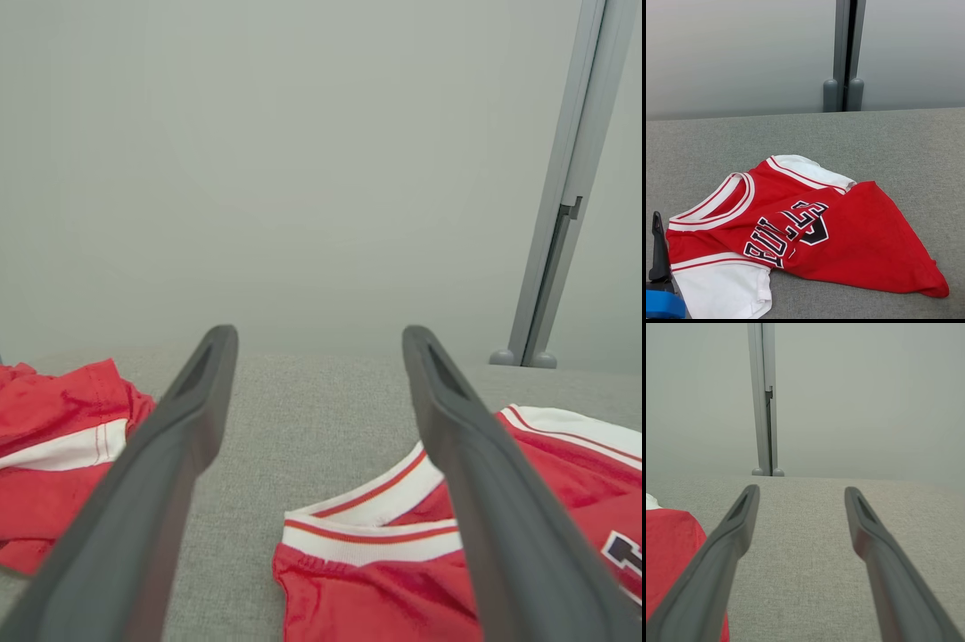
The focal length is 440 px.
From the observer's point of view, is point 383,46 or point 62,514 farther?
point 383,46

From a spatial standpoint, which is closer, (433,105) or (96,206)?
(433,105)

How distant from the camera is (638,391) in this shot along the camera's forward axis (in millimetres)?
404

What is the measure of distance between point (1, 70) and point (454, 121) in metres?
0.676

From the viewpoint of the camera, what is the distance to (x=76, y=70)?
0.629 metres

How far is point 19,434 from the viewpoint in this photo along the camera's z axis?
260mm

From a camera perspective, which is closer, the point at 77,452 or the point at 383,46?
the point at 77,452

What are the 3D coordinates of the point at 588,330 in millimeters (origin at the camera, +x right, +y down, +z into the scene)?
(444, 16, 708)

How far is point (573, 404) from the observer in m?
0.378

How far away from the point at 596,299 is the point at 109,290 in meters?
0.817

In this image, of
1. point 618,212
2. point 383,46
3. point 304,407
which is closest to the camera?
point 304,407

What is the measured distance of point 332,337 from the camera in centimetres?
76.1

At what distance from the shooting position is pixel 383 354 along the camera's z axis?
758mm

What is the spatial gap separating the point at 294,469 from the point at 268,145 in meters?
0.504

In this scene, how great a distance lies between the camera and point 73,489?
0.802ft

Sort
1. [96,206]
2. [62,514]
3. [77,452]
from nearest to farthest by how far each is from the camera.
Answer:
[62,514], [77,452], [96,206]

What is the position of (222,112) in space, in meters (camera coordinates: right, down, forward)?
(-0.144, -0.306, 0.632)

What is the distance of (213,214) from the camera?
0.695m

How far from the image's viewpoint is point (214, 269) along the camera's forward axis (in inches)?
28.90

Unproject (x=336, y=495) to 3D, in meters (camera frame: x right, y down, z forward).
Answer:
(0.010, 0.110, 0.276)

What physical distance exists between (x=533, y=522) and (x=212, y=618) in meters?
0.203

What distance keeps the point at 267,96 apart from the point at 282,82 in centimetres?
2.8

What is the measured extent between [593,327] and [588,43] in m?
0.421
